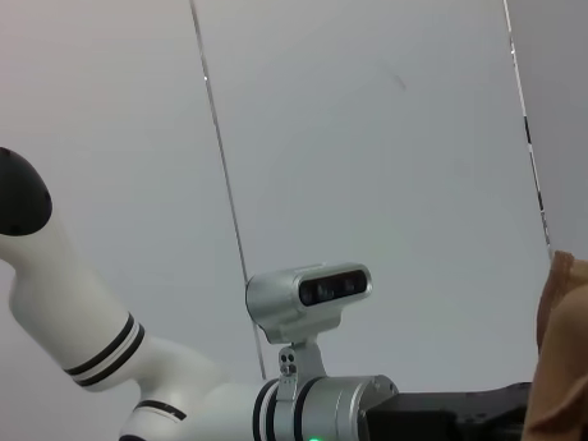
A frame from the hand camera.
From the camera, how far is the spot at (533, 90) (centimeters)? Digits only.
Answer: 99.7
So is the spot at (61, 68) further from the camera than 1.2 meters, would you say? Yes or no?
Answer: no
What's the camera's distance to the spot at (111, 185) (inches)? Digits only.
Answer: 35.2
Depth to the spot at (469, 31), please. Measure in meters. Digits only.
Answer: 1.011
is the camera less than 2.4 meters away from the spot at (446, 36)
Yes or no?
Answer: yes
